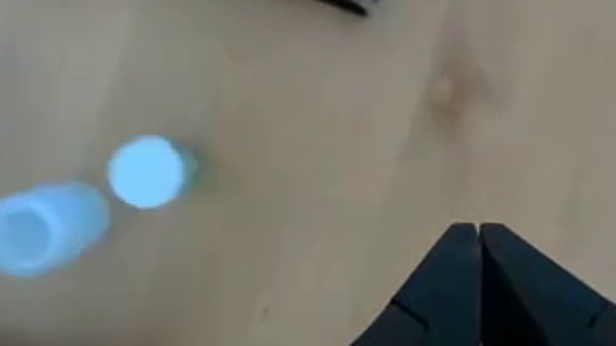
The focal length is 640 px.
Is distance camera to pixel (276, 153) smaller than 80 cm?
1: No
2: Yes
2
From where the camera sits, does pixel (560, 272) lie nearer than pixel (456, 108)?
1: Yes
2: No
1
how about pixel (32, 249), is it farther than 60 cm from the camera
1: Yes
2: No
2
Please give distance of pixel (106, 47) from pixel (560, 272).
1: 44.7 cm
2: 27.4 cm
2
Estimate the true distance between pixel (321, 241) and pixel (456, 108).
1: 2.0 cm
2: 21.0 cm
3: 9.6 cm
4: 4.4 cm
3
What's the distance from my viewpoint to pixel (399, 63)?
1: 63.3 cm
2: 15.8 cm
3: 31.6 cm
3
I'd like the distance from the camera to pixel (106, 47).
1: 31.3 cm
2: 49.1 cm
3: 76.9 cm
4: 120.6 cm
1
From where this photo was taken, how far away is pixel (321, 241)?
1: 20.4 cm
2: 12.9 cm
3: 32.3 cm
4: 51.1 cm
3
